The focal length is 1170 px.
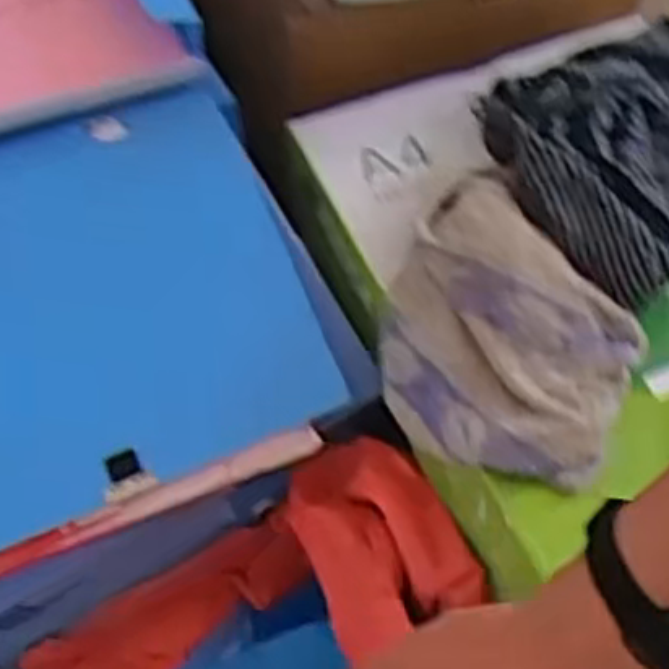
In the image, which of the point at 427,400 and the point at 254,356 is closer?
the point at 427,400

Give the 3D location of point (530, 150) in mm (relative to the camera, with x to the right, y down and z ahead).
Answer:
(134, -126, 801)

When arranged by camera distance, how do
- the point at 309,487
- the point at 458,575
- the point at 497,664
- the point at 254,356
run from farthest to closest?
the point at 254,356
the point at 309,487
the point at 458,575
the point at 497,664

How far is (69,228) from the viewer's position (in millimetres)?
870

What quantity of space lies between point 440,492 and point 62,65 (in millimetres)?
426

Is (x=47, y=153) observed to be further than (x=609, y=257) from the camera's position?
Yes

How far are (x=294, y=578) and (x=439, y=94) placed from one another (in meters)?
0.387

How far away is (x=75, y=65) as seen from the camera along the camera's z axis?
34.56 inches

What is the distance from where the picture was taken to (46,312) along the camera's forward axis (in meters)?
0.897

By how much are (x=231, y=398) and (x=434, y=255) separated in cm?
24.7

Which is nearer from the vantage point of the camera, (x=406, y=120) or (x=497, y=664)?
(x=497, y=664)

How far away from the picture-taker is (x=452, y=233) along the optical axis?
0.780m

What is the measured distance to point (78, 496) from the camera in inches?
37.77

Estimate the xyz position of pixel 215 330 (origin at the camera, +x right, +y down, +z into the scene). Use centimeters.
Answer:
(-9.4, -0.3, 91.9)

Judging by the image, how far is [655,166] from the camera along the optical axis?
854mm

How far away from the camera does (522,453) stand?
711 mm

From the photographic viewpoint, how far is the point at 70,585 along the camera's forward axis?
0.824 meters

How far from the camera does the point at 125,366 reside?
929mm

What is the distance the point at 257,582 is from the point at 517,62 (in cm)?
45.0

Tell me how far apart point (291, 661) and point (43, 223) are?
370mm

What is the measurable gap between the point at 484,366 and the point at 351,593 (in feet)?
0.564

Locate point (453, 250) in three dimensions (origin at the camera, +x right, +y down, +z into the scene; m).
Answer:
(0.078, -0.055, 0.771)

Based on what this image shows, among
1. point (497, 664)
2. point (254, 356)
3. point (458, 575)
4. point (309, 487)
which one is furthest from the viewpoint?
point (254, 356)
